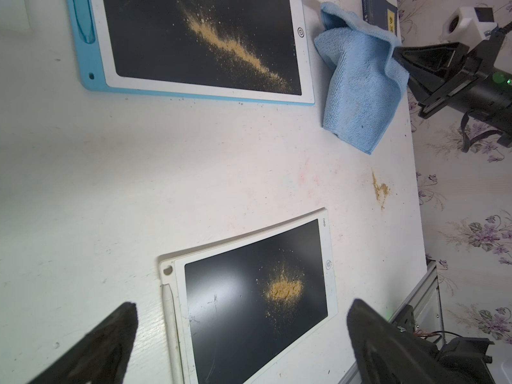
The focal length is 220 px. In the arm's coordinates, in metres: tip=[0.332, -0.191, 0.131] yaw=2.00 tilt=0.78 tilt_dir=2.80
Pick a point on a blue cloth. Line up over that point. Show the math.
Blue cloth: at (354, 45)
Spot straight below the gripper: (167, 256)
Offset right in the picture: about 0.251 m
Offset up in the picture: about 0.261 m
Picture right, in the arm's axes = (cos(yaw), sin(yaw)) = (cos(2.00), sin(2.00)) = (-0.416, 0.909)
Picture up, in the arm's axes = (-sin(yaw), cos(yaw)) = (-0.909, -0.416)
Move = offset right * picture right + offset up * picture up = 0.251 * (-0.416, 0.909) + 0.261 * (-0.909, -0.416) = (-0.342, 0.120) m
New position = tip + move = (0.332, -0.191) + (-0.342, 0.120) = (-0.010, -0.071) m
Length of the move = sqrt((-0.342)^2 + 0.120^2) = 0.362 m
Already lined up (within 0.02 m)? 0.362 >= 0.02, so no
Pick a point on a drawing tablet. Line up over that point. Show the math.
Drawing tablet: at (250, 292)
Spot straight below the gripper: (167, 256)
Offset right in the picture: about 0.093 m
Offset up in the picture: about -0.050 m
Picture right, in the arm's axes = (cos(yaw), sin(yaw)) = (cos(2.00), sin(2.00)) = (-0.416, 0.909)
Picture up, in the arm's axes = (-sin(yaw), cos(yaw)) = (-0.909, -0.416)
Move = offset right * picture right + offset up * picture up = 0.093 * (-0.416, 0.909) + (-0.050) * (-0.909, -0.416) = (0.007, 0.105) m
New position = tip + move = (0.332, -0.191) + (0.007, 0.105) = (0.339, -0.086) m
Length of the move = sqrt(0.007^2 + 0.105^2) = 0.105 m
Already lined up (within 0.02 m)? 0.105 >= 0.02, so no
